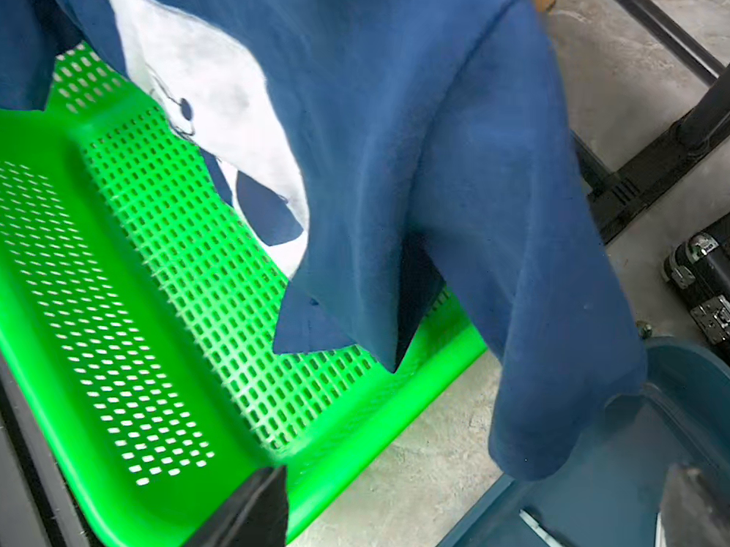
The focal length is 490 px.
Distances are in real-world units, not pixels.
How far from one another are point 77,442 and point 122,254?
0.15m

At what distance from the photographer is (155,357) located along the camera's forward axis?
0.35 meters

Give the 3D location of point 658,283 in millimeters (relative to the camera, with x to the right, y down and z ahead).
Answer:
(231, 8, 353)

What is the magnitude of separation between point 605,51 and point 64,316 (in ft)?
1.51

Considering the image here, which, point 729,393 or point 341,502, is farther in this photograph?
point 341,502

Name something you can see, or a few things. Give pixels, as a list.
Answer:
- sleeve (556,385)

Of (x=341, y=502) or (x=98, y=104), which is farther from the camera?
(x=98, y=104)

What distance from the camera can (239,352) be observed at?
0.37 meters

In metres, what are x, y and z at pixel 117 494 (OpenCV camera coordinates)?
(-0.108, 0.092, 0.266)

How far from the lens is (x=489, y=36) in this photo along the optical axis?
77mm

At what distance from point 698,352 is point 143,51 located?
337 millimetres

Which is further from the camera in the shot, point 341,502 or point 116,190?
point 116,190

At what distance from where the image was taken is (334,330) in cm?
33.9

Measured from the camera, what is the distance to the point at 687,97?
39.7 centimetres

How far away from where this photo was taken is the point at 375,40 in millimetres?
100

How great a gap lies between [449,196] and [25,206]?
1.130ft

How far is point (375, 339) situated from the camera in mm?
202

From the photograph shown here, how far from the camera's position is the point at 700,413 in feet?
1.00
